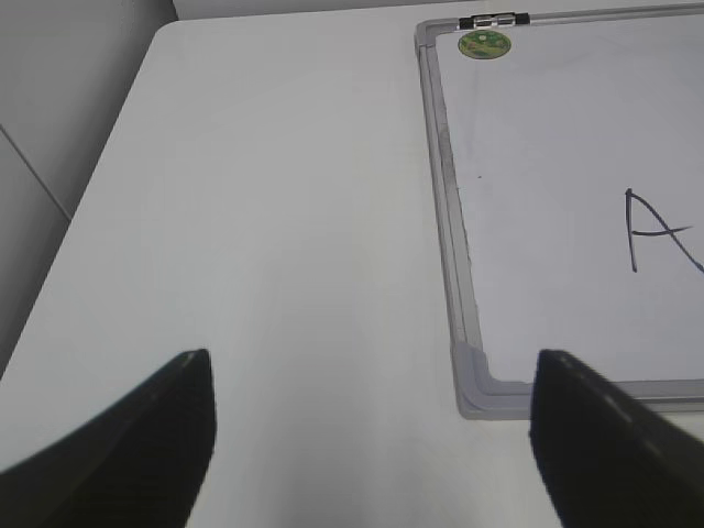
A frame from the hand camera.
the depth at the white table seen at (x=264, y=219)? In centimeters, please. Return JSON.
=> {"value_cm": 46.9}
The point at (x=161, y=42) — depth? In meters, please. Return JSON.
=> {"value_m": 0.662}
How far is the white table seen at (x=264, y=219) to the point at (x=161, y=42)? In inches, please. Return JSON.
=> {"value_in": 13.2}
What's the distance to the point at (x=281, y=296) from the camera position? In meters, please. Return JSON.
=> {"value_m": 0.418}
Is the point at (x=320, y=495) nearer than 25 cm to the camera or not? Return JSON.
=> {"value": false}
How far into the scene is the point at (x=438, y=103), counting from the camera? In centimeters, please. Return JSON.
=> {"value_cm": 54.2}
